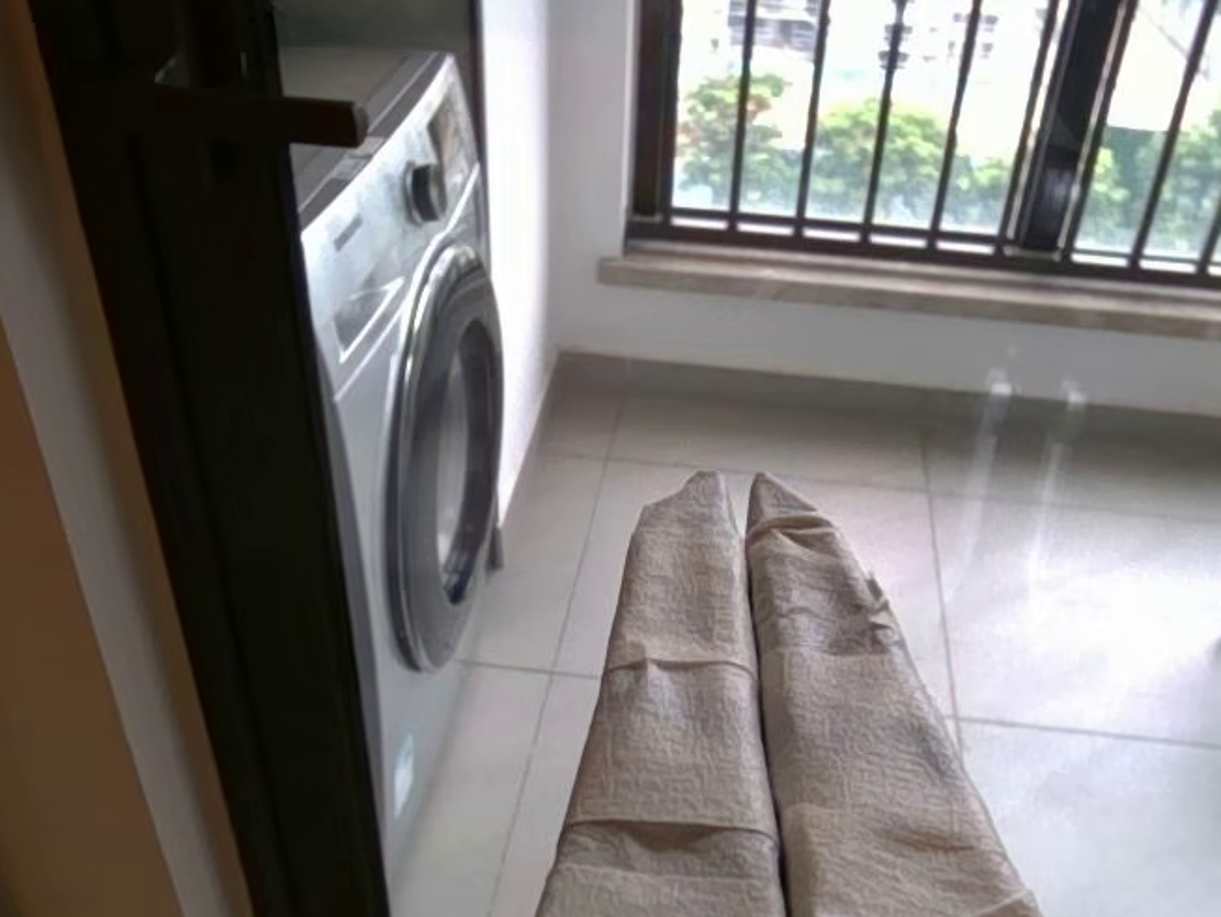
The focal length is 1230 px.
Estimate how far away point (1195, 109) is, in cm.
202.7
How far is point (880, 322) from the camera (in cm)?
219.4
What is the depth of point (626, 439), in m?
2.144
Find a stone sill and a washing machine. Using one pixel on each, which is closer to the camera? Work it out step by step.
Stone sill: pixel (1068, 301), depth: about 215.1 cm
Washing machine: pixel (404, 316), depth: about 114.3 cm
Depths: 114.3 < 215.1
Closer: washing machine
